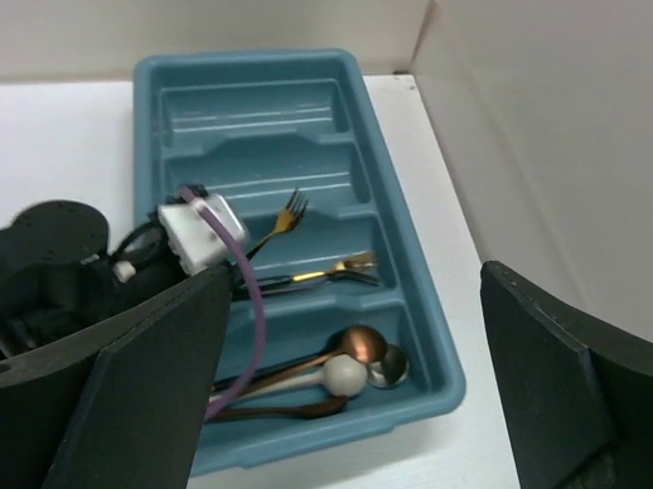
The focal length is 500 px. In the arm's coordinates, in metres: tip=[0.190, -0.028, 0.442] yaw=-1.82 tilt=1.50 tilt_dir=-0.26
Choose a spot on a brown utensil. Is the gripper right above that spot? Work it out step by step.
Brown utensil: at (314, 410)
Going straight down, the gripper lands at: (304, 479)
Error right in the image ≈ 0.004 m
Error up in the image ≈ 0.057 m
Image right, in the arm's axes = (cos(yaw), sin(yaw)) = (cos(-1.82), sin(-1.82)) = (-0.247, -0.969)
Image up, in the arm's axes = (-sin(yaw), cos(yaw)) = (0.969, -0.247)
Move = error right × image right + error up × image up = 0.004 × (-0.247, -0.969) + 0.057 × (0.969, -0.247) = (0.054, -0.018) m
Target = tip + move = (0.190, -0.028) + (0.054, -0.018) = (0.244, -0.046) m
Distance to move = √(0.054² + (-0.018)²) = 0.057 m
Lined up (within 0.02 m)? 0.057 ≥ 0.02, so no
